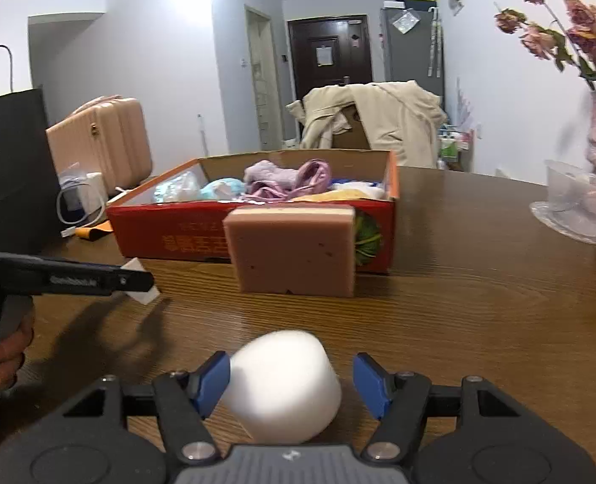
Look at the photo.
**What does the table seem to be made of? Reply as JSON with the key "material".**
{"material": "wood"}

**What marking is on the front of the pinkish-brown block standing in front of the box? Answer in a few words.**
A few small dark spots

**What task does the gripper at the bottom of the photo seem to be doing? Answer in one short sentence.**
It seems to be reaching to grasp the white rounded object on the table.

**What's the distance to the white round sponge at (x=287, y=392) from the camera position? Round it.**
approx. 5 in

**How far away does pixel (x=217, y=103) sit from the point where this was shot? Round it.**
approx. 104 in

